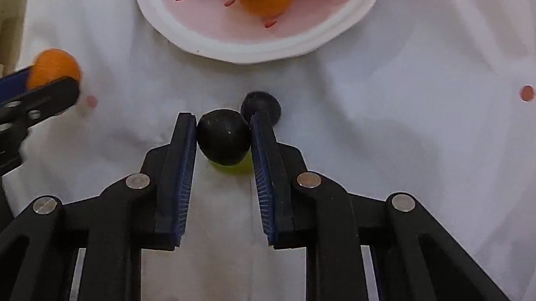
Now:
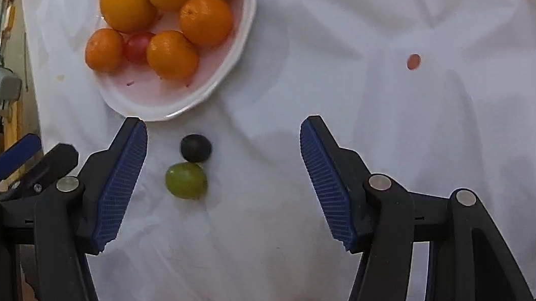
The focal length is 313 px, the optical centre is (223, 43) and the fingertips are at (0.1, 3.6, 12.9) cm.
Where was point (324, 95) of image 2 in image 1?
[443, 96]
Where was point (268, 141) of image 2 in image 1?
[371, 129]
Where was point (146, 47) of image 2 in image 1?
out of view
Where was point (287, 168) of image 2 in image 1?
[387, 168]
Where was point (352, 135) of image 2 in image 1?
[472, 151]
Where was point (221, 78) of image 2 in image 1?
[333, 35]
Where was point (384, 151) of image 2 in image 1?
[485, 176]
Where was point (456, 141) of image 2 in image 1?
out of view
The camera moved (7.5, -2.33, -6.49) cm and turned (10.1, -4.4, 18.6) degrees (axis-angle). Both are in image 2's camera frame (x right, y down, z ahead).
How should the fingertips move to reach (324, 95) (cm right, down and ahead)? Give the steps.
In image 1: (443, 96)
Lens distortion: too large to triangulate
Depth by eye ≈ 19.0 cm
Right of the camera ≈ 6.5 cm
Down from the camera ≈ 3.3 cm
Offset = (right, down, depth) - fingertips = (6.5, 3.3, 19.0) - (0.1, 3.6, 12.9) = (6.4, -0.3, 6.1) cm
Would closing now pinch that exact spot? no
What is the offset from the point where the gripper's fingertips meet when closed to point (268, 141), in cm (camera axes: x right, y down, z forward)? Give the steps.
In image 1: (371, 129)
Lens distortion: too large to triangulate
Depth by eye ≈ 20.2 cm
Right of the camera ≈ 3.0 cm
Down from the camera ≈ 6.6 cm
Offset = (right, down, depth) - fingertips = (3.0, 6.6, 20.2) - (0.1, 3.6, 12.9) = (2.9, 3.0, 7.3) cm
Would closing now pinch that exact spot? no
